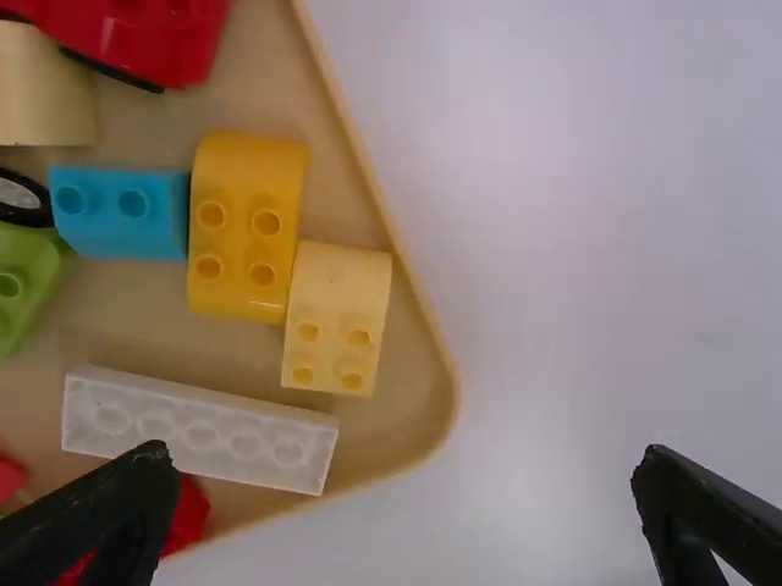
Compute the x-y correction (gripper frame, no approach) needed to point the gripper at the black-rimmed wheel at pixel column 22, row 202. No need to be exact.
0.12m left, 0.04m up
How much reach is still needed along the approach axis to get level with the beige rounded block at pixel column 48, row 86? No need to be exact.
0.08m
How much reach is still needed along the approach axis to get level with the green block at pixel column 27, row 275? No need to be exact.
0.06m
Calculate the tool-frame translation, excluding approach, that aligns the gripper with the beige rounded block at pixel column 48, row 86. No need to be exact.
0.10m left, 0.07m up
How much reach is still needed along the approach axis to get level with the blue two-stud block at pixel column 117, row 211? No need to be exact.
0.06m
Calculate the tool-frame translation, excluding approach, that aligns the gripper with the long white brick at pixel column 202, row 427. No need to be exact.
0.07m left, 0.05m down
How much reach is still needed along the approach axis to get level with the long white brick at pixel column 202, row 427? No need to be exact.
0.07m
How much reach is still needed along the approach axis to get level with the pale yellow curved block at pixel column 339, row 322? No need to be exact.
0.06m
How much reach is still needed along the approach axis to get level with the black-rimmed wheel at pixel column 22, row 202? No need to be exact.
0.07m
